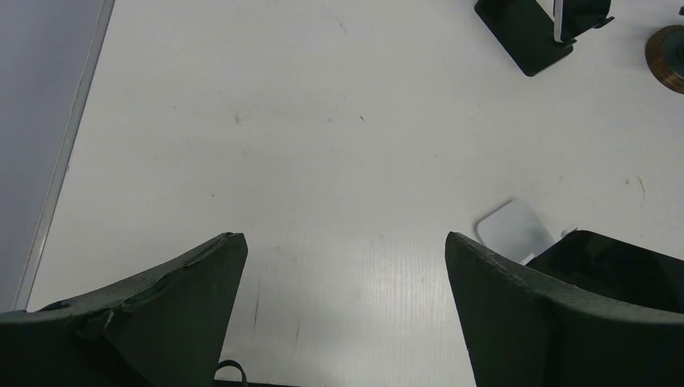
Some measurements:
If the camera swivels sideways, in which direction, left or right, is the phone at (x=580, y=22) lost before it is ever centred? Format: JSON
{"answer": "left"}

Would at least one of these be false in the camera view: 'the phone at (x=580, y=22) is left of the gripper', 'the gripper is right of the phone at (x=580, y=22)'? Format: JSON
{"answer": "yes"}

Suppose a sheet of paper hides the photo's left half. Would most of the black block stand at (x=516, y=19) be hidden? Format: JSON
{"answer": "no"}

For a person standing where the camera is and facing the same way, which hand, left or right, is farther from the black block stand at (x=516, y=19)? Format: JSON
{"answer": "left"}

